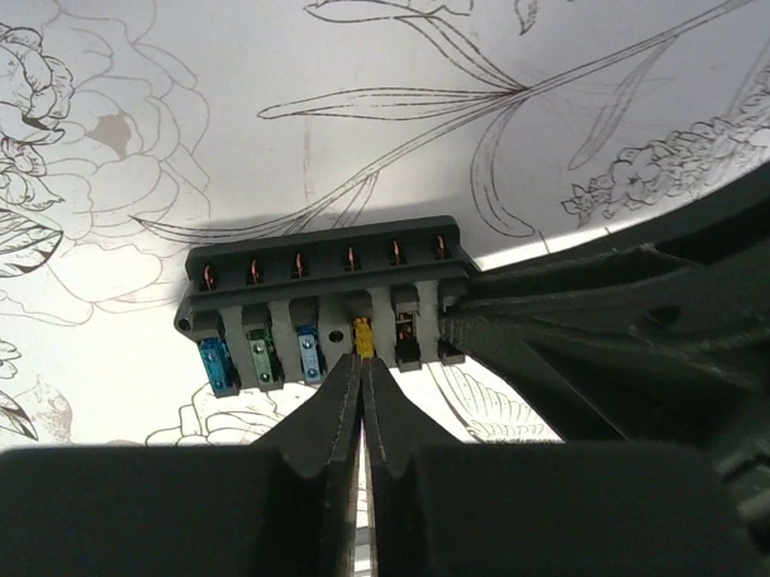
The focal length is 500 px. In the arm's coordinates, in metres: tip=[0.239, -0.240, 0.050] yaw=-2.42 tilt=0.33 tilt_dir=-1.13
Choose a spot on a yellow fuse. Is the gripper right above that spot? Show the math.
Yellow fuse: at (362, 334)
Where the gripper would land: (341, 331)
Error right in the image ≈ 0.007 m
Error up in the image ≈ 0.002 m
Image right, in the arm's axes = (cos(yaw), sin(yaw)) = (cos(-2.42), sin(-2.42)) = (-0.751, -0.661)
Image up, in the arm's axes = (-sin(yaw), cos(yaw)) = (0.661, -0.751)
Move = error right × image right + error up × image up = 0.007 × (-0.751, -0.661) + 0.002 × (0.661, -0.751) = (-0.004, -0.006) m
Goal = tip + move = (0.239, -0.240) + (-0.004, -0.006) = (0.235, -0.246) m
Distance to move = √((-0.004)² + (-0.006)²) = 0.007 m
Lined up (within 0.02 m)? 0.007 < 0.02, so yes
